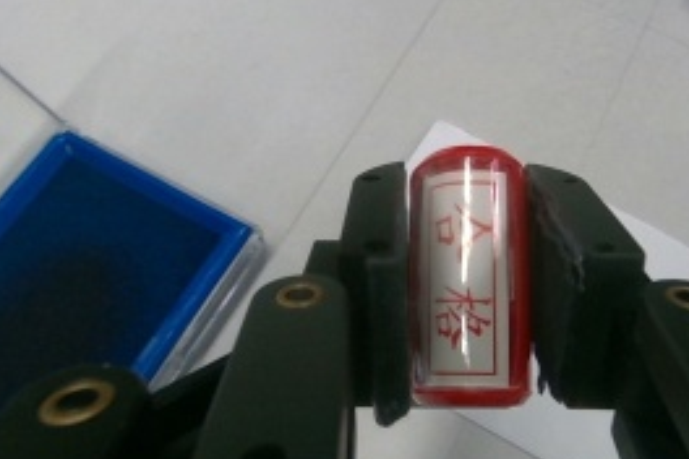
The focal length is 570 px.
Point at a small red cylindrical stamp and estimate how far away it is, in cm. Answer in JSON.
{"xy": [468, 267], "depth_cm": 10.1}
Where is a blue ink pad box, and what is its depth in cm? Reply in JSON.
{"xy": [92, 272], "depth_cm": 19.3}
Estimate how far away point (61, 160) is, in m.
0.205
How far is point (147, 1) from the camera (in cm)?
25.0
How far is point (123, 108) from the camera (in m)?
0.231
